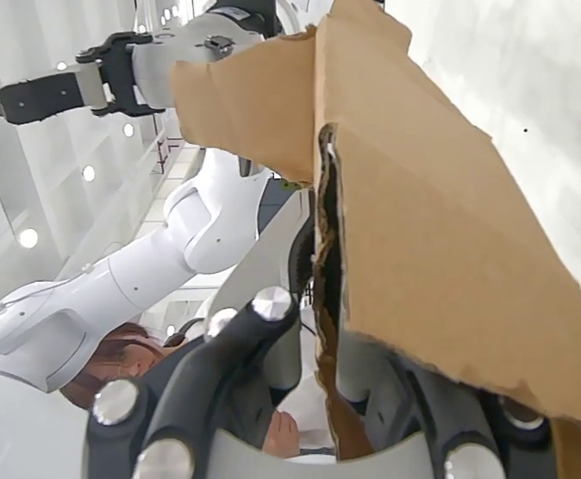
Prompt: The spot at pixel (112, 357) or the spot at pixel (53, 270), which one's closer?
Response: It's the spot at pixel (112, 357).

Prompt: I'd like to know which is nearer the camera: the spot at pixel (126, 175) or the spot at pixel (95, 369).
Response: The spot at pixel (95, 369), by the look of it.

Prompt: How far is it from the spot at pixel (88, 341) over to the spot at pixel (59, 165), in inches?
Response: About 205.5 in, straight-line.

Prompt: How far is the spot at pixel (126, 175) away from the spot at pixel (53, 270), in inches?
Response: roughly 70.3 in

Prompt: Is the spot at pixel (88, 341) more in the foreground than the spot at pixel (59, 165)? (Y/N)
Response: Y

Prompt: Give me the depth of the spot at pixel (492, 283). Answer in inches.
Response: Looks like 3.1 in.

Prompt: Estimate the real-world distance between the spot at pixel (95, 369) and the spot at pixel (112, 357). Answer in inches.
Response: Best guess: 1.4 in.

